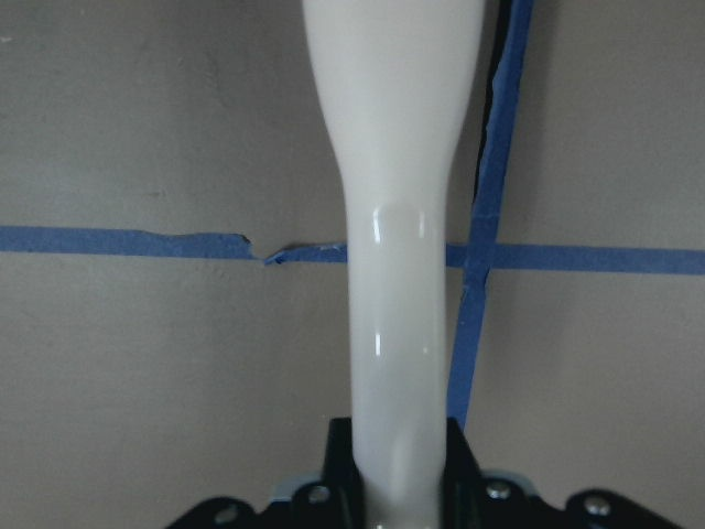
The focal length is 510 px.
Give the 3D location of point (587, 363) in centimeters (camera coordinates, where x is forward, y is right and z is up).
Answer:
(20.6, 9.4, -3.9)

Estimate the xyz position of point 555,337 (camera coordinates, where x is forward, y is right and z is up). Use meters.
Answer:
(0.201, 0.079, -0.028)

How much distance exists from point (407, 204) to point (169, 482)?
0.626 feet

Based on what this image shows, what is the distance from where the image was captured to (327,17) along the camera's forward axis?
105 mm

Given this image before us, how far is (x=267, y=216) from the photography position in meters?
0.180

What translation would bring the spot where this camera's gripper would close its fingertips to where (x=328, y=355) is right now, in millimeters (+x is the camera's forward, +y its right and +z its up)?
(44, -22, 22)

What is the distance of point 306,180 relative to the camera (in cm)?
17.5

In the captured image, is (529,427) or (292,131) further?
(529,427)

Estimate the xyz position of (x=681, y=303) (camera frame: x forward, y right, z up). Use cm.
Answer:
(19.5, 12.5, -1.4)

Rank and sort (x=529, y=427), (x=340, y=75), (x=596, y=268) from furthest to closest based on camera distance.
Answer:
(x=529, y=427) → (x=596, y=268) → (x=340, y=75)

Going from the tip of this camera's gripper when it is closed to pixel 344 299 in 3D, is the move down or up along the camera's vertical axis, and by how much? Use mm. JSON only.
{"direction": "up", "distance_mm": 45}

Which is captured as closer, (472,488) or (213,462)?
(472,488)

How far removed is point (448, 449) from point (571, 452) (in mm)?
118

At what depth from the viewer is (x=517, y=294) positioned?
193 millimetres

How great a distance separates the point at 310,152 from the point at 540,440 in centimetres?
15.7

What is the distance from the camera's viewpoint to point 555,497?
0.774 ft

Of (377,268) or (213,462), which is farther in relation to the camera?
(213,462)

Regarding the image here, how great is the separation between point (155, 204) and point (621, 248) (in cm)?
16.7

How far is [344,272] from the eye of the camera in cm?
18.9

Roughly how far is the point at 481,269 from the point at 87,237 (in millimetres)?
143

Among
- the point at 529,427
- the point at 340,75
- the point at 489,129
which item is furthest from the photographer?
the point at 529,427

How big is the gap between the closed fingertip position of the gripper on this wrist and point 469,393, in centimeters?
6.2

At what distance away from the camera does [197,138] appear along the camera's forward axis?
0.169 meters

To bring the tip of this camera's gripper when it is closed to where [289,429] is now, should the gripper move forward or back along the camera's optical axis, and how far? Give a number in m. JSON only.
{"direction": "forward", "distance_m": 0.059}

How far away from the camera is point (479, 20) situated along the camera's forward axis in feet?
0.363

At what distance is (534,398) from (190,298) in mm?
145

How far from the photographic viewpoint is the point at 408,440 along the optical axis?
0.116 meters
